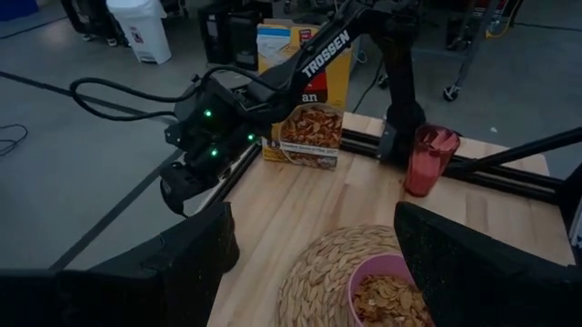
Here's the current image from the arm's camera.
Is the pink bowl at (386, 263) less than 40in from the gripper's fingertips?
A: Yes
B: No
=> A
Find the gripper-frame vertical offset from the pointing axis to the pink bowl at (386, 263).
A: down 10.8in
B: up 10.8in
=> A
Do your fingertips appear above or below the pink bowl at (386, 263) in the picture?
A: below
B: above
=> B
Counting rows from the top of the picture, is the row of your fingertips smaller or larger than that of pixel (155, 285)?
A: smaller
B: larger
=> A
